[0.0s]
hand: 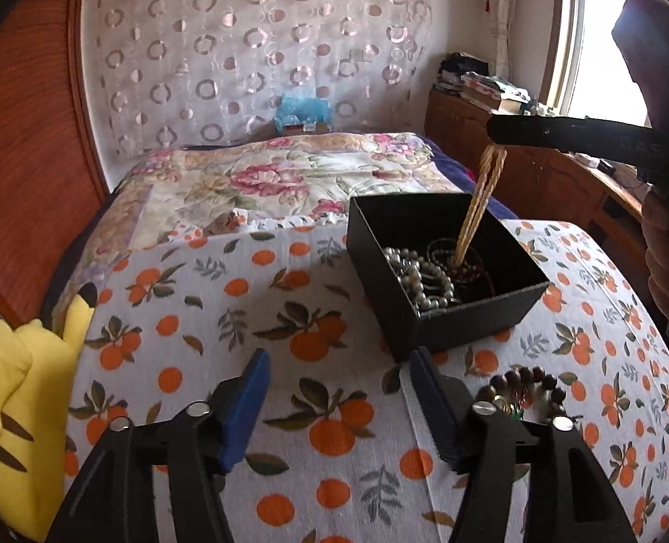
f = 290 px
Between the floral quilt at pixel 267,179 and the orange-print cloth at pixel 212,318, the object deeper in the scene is the floral quilt.
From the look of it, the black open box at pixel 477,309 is 15.8 centimeters from the camera.
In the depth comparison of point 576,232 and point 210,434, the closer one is point 210,434.
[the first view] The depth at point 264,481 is 12.7 centimeters.
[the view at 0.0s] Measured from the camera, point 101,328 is 18.7 centimeters away.
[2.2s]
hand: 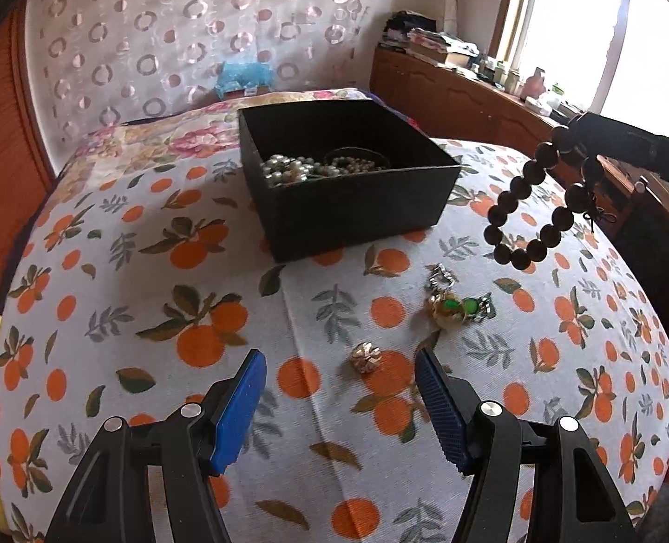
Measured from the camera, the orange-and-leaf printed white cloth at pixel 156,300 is 14.7 centimeters away.
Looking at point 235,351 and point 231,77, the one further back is point 231,77.
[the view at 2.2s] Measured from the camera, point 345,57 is 162.7 centimeters away.
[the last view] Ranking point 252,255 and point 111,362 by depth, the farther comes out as point 252,255.
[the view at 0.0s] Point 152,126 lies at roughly 145.1 centimeters from the camera.
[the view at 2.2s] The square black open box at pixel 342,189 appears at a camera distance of 14.4 centimeters.
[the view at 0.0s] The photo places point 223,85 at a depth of 144.5 centimeters.
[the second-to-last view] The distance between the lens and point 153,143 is 153.1 centimeters.
